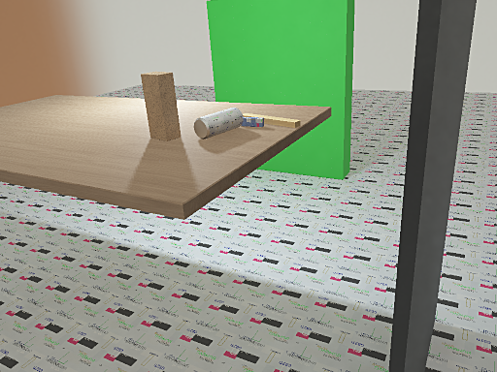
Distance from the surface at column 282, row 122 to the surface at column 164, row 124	11.9 inches
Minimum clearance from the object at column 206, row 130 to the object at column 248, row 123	0.3 inches
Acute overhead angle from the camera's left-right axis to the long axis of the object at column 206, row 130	51 deg
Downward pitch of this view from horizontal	22 deg
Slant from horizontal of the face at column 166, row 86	90 deg
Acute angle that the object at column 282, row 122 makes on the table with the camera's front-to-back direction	47 deg
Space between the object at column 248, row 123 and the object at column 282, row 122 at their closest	0.9 inches
